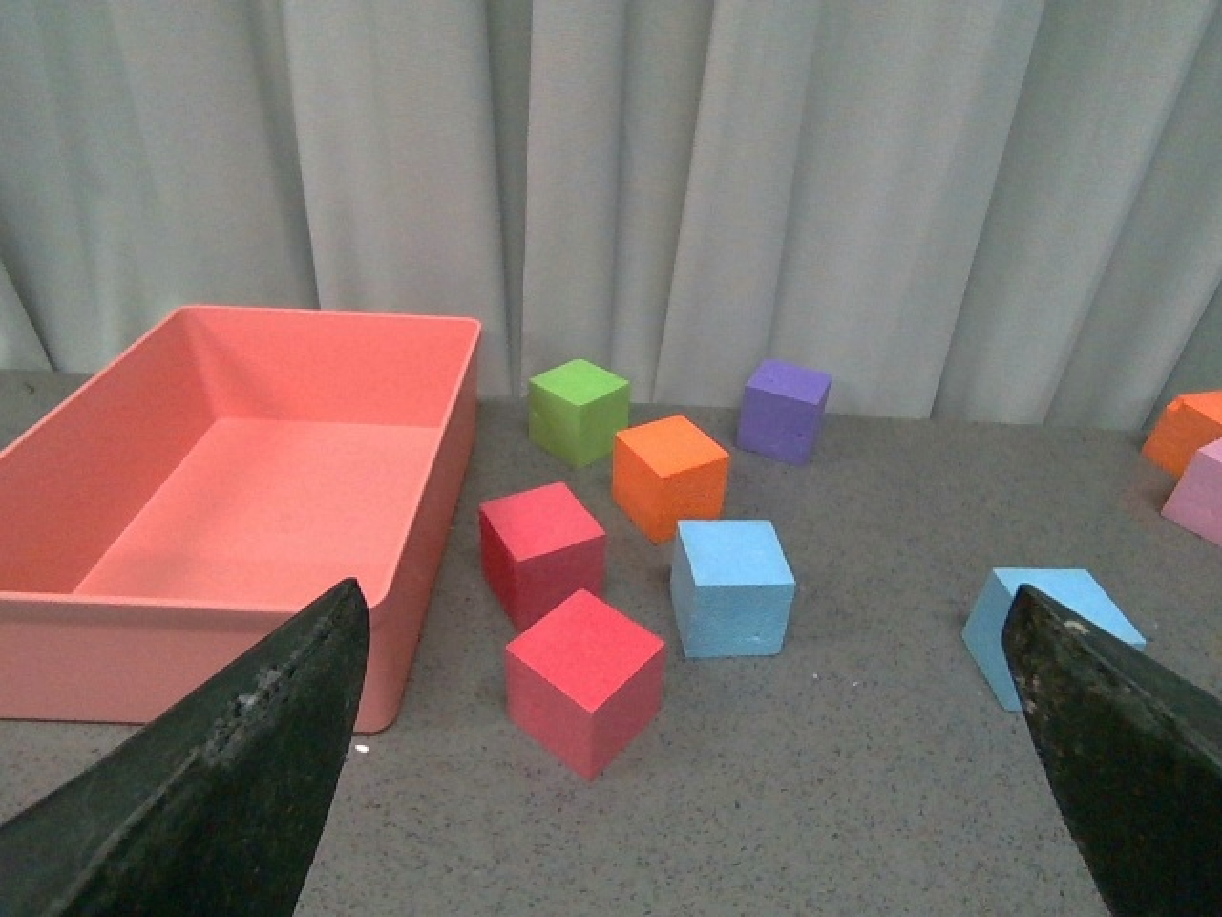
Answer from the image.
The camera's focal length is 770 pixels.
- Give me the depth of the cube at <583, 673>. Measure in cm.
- Around 37.5cm
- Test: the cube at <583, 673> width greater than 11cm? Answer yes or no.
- No
